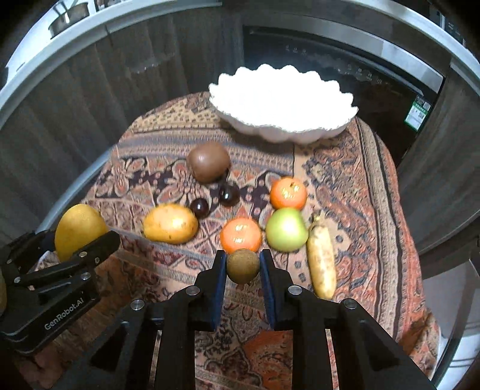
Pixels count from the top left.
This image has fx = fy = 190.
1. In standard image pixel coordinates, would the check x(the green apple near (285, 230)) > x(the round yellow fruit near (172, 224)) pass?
yes
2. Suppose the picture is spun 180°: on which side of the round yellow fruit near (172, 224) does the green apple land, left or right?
left
